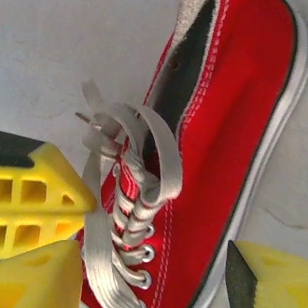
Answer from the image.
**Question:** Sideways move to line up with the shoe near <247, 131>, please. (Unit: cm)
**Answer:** 4.5cm right, more or less.

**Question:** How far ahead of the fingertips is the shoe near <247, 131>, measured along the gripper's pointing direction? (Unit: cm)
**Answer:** About 8.6cm, forward only.

